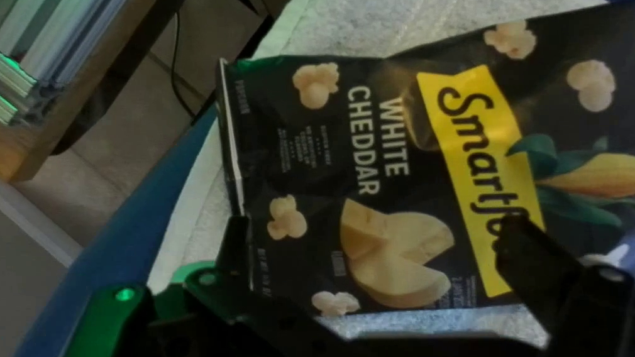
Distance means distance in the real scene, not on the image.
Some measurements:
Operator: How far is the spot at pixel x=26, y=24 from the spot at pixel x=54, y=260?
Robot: roughly 35.9 in
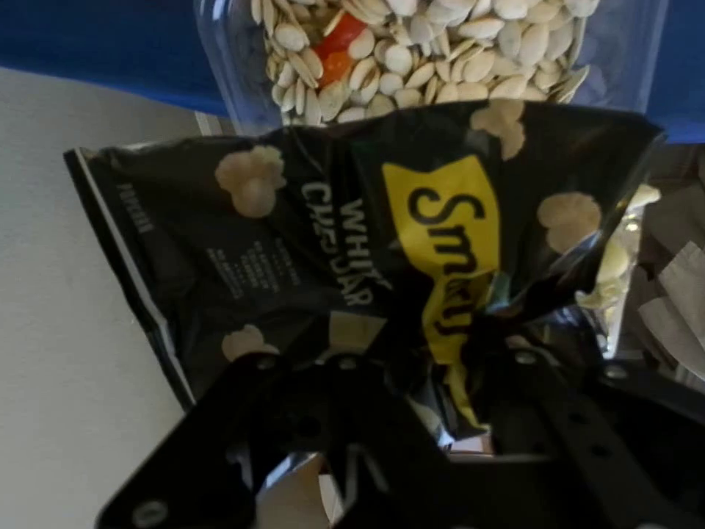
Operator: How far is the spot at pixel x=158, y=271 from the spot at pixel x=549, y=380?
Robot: roughly 3.8 in
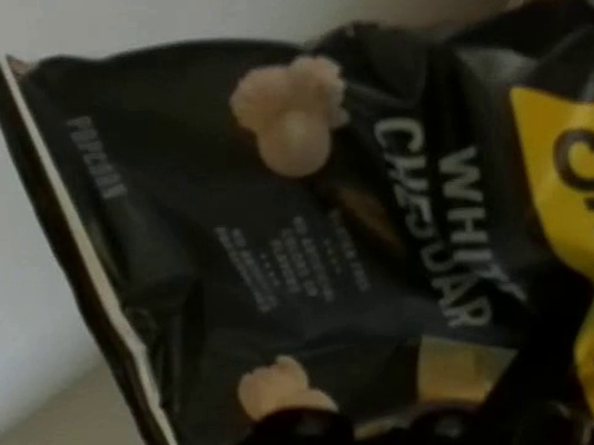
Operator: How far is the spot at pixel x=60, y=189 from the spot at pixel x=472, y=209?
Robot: roughly 2.4 in
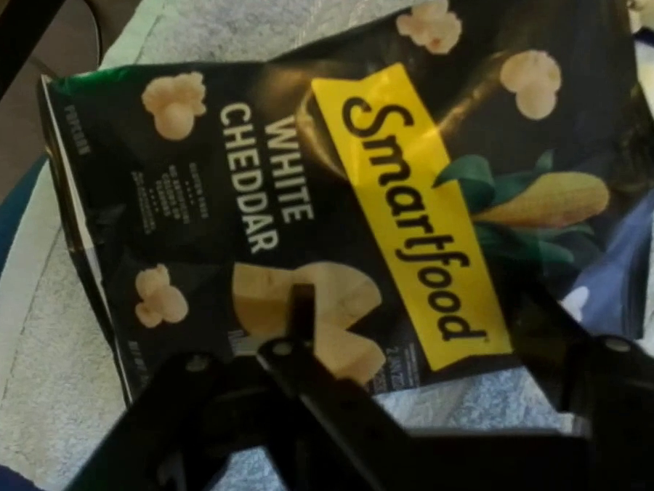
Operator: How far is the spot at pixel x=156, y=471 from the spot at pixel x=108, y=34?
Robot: roughly 42.8 in
